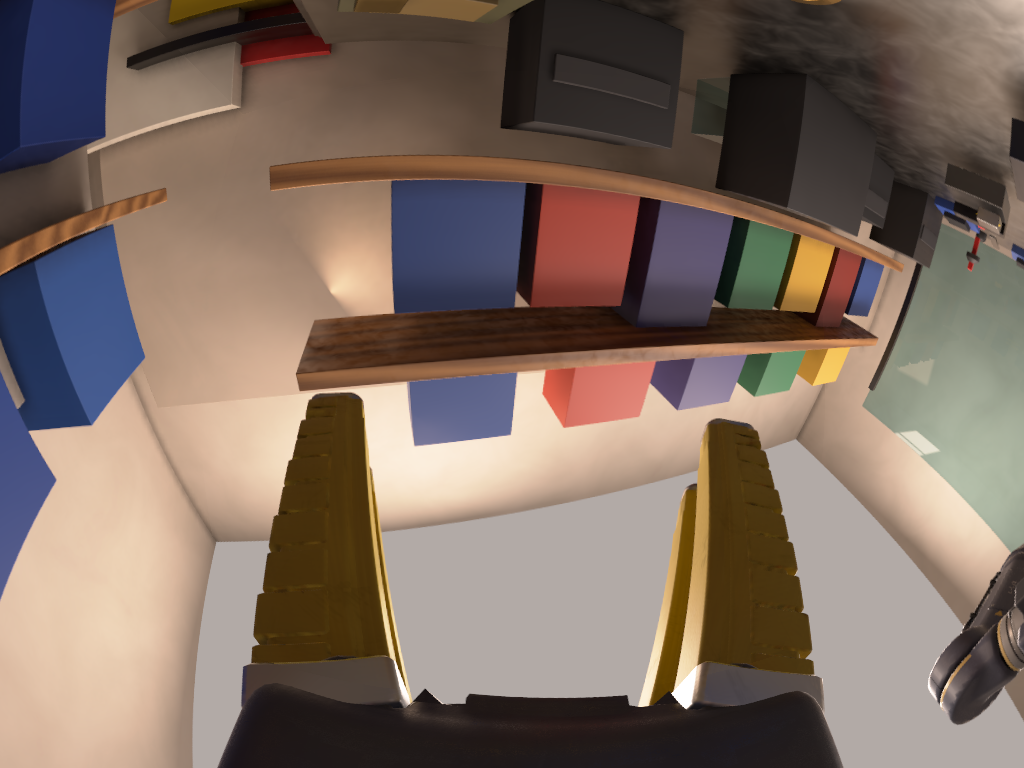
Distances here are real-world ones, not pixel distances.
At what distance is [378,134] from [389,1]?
1.754ft

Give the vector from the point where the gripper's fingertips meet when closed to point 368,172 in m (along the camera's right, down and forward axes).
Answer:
(-0.198, -0.307, 0.309)

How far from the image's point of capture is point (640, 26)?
0.37 meters

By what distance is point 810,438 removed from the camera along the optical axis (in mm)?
2265

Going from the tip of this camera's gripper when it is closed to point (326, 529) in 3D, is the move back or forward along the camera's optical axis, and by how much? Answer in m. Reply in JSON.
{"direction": "back", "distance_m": 0.071}

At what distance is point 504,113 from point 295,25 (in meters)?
0.48

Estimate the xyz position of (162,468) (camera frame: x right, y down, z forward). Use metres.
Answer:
(-1.296, 0.313, 1.055)

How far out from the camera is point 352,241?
831 millimetres

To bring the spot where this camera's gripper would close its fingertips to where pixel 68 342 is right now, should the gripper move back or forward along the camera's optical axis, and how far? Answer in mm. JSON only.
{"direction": "forward", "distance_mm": 114}

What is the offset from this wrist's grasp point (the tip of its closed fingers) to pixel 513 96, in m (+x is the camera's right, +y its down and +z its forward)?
(-0.006, -0.445, 0.332)

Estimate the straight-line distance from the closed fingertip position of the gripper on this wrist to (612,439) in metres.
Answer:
1.63

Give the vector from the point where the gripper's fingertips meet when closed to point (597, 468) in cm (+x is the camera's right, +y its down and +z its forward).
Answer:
(38.5, 36.2, 163.6)

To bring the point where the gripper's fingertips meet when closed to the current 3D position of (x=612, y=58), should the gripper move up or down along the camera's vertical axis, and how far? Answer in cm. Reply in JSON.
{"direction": "up", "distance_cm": 45.9}

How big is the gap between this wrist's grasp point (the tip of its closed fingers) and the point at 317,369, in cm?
54.9

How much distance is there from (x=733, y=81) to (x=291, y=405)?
145.5cm

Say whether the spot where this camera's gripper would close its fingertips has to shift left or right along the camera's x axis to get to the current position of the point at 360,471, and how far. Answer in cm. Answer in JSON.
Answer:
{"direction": "left", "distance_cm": 4.7}

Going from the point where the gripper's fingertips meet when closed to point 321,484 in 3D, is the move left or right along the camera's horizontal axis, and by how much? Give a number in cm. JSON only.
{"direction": "left", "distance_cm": 5.4}

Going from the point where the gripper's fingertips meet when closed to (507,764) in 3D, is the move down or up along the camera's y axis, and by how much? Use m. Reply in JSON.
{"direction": "down", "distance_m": 0.019}

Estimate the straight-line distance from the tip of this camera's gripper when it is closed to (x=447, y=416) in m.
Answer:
0.69

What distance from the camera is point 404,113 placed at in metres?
0.71
